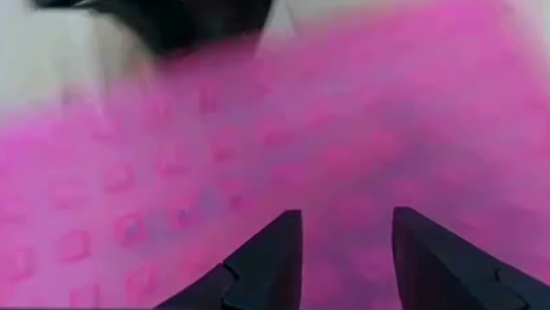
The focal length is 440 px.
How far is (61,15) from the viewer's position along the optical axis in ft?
1.084

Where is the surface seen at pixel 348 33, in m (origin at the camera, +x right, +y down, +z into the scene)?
(0.048, -0.079, 0.279)

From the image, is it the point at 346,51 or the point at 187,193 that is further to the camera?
the point at 346,51

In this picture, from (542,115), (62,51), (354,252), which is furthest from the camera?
(62,51)

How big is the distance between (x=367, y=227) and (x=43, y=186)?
17.5 cm

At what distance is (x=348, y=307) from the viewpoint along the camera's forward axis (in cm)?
19.4

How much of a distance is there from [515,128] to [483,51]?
0.187ft

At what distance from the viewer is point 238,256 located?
0.258 ft

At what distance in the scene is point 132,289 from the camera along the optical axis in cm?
21.0

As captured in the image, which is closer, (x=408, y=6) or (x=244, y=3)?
(x=244, y=3)

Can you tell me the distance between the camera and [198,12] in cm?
21.2

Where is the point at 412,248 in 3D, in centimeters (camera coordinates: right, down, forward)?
(2.8, 1.9, 8.6)

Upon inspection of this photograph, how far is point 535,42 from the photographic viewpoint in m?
0.255

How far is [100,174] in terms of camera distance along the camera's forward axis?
0.244 meters

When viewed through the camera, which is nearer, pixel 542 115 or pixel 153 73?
pixel 542 115

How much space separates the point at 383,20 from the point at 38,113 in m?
0.226

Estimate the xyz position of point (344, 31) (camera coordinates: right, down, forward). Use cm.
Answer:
(4.6, -8.0, 28.0)

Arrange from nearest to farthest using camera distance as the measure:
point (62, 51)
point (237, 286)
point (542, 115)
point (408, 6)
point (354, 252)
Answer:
point (237, 286)
point (354, 252)
point (542, 115)
point (408, 6)
point (62, 51)

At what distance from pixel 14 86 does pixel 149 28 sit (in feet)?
0.451

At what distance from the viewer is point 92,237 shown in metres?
0.225

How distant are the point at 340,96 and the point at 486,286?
19.6cm

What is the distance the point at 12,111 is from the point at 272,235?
10.36 inches

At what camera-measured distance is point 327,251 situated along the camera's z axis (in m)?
0.208
